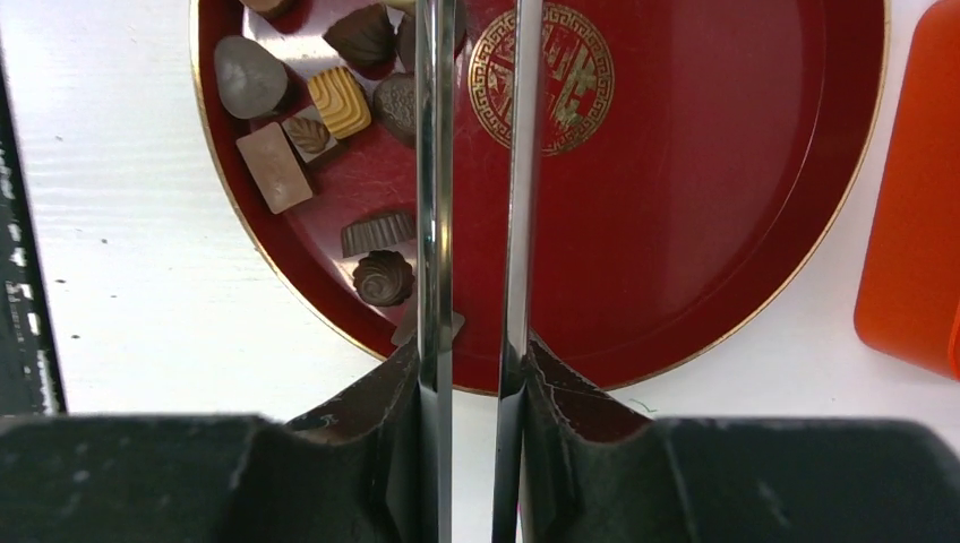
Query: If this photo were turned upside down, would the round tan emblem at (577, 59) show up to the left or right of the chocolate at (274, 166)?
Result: Left
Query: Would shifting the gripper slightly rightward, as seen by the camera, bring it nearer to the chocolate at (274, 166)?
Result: No
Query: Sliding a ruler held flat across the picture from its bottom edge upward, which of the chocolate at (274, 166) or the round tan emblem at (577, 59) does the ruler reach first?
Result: The chocolate
